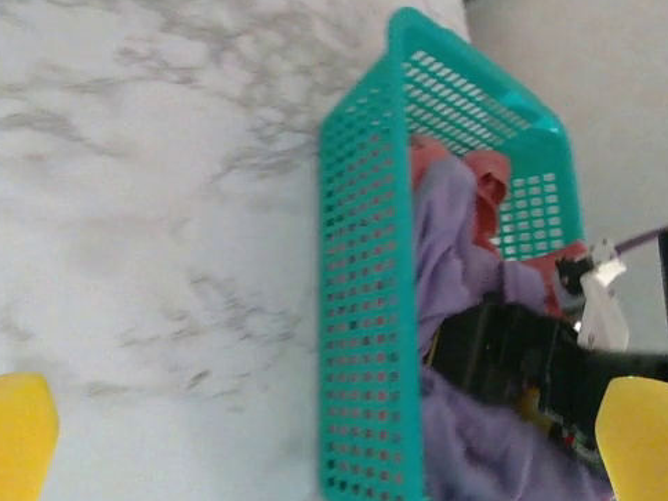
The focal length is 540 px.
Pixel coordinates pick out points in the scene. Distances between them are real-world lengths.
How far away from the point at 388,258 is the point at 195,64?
0.179 metres

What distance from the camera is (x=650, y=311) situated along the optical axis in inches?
22.57

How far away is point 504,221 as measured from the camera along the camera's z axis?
1.761 feet

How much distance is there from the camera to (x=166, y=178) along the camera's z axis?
31.7cm

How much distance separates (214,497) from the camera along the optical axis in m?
0.305

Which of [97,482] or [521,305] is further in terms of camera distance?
[521,305]

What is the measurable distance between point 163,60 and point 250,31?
0.271 ft

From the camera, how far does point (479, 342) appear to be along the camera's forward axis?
34.1 cm

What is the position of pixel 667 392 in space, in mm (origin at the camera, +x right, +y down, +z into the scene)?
(52, 22, 85)

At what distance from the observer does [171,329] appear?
0.995ft

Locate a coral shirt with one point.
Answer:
(486, 178)

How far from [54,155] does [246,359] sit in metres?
0.160

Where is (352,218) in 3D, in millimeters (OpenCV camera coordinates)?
(12, -21, 357)

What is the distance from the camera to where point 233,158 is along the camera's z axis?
35.5cm

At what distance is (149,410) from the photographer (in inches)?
11.27

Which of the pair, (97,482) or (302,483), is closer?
(97,482)

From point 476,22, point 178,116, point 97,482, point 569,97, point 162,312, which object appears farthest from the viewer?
point 476,22

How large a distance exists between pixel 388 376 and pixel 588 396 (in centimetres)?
12.2
